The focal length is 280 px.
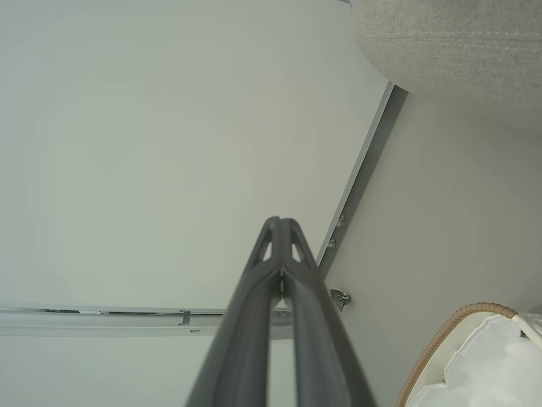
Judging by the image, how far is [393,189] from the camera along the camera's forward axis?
0.726 m

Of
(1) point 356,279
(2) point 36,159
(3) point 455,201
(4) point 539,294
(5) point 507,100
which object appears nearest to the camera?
(5) point 507,100

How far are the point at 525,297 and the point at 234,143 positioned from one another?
2.049ft

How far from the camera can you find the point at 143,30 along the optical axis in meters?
0.540

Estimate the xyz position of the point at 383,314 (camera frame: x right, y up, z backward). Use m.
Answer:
(0.287, -0.283, -0.711)

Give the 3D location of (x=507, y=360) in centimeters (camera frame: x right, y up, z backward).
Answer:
(32.2, -21.4, -36.6)

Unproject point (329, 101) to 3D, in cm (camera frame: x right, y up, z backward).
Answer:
(14.2, 24.6, -67.0)

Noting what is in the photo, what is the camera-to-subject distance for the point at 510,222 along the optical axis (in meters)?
0.444

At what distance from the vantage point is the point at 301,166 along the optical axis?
29.45 inches

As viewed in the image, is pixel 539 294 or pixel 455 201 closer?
pixel 539 294

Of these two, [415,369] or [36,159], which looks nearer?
[415,369]

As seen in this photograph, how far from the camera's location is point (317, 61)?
0.620 metres

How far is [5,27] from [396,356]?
106.0 cm

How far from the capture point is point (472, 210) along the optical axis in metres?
0.512

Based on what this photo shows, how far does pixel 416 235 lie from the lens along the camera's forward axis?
63.2 centimetres

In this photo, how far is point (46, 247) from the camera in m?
0.746

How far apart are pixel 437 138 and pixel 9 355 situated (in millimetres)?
1149

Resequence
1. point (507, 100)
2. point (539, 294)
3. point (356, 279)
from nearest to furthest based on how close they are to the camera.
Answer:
point (507, 100), point (539, 294), point (356, 279)

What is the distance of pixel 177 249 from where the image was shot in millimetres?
822

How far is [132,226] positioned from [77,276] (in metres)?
0.256

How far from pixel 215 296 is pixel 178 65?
28.01 inches

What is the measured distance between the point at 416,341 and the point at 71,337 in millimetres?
878

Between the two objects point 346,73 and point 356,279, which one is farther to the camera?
point 356,279
